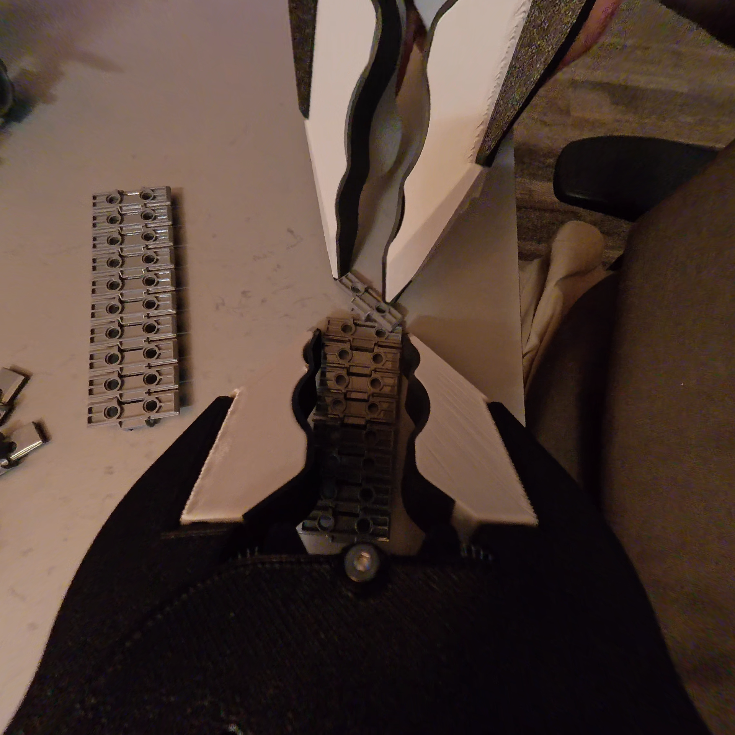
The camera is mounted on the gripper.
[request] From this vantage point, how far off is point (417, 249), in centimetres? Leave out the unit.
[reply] 12.6
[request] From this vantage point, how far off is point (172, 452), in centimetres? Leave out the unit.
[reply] 7.5
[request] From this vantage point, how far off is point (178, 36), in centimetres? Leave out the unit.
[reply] 19.3
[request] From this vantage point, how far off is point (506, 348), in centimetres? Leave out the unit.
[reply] 15.8
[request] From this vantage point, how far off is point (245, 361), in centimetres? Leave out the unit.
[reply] 14.9
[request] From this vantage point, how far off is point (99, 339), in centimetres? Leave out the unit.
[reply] 14.1
